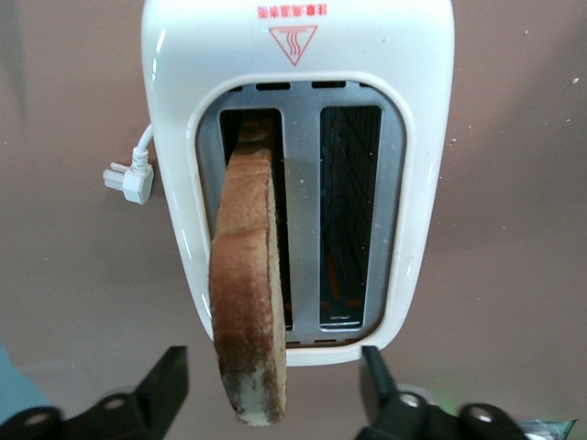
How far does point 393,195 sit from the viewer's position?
0.529 ft

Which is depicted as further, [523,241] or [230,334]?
[523,241]

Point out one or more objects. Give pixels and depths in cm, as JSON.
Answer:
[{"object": "slice", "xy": [246, 302], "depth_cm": 10.6}]

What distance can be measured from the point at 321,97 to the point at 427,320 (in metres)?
0.367

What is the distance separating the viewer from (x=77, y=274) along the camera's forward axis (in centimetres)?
38.0

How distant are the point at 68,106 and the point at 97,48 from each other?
5.7 centimetres

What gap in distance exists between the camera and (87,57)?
273 millimetres

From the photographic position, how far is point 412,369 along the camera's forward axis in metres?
0.478

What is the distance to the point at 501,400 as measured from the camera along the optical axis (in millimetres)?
520

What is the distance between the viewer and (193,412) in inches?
20.29

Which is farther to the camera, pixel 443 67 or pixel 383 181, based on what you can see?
pixel 383 181

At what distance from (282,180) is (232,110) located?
0.038 metres

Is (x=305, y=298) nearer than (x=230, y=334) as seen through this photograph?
No

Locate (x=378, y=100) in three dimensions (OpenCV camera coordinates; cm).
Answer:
(3.2, -4.9, 14.0)

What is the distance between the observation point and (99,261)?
0.372 meters

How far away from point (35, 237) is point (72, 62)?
184 mm

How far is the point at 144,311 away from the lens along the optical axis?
1.345 ft

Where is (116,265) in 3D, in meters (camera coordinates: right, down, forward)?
(-0.192, 0.044, 0.375)
